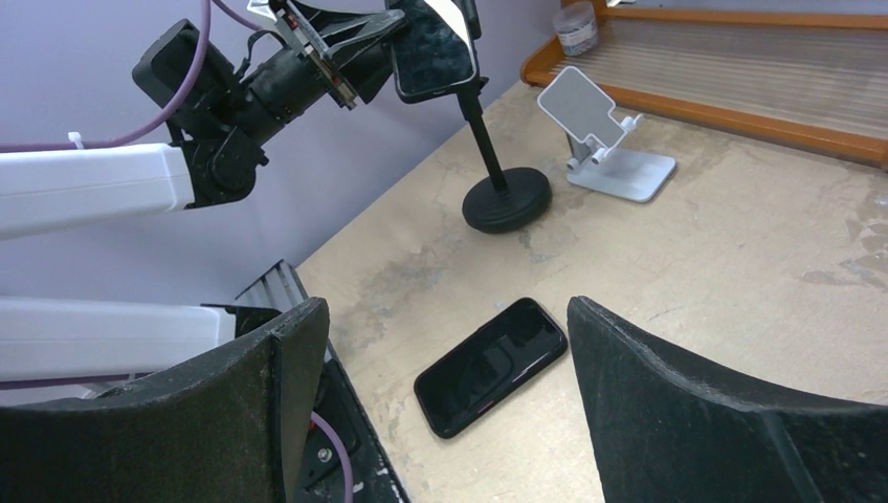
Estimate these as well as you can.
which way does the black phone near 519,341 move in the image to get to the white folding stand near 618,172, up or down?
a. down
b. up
b. up

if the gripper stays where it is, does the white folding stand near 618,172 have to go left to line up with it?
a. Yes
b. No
a. Yes

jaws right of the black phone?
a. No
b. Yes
a. No

